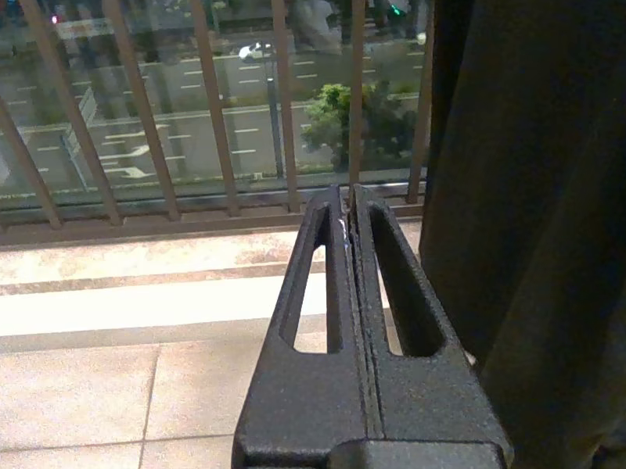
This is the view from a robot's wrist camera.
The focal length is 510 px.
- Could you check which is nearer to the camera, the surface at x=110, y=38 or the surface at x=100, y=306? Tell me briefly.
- It looks like the surface at x=110, y=38 is nearer.
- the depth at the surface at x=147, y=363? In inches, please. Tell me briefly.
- Maybe 46.5 inches.
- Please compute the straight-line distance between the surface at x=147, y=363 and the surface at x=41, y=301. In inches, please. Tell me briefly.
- About 10.6 inches.
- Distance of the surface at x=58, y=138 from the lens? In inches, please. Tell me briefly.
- Somewhere near 37.1 inches.
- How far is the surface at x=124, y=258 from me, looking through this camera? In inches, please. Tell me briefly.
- Its depth is about 41.5 inches.
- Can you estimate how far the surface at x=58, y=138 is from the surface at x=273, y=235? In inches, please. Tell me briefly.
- Somewhere around 17.9 inches.
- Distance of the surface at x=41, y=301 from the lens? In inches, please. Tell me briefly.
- The camera is 43.1 inches from the surface at x=41, y=301.
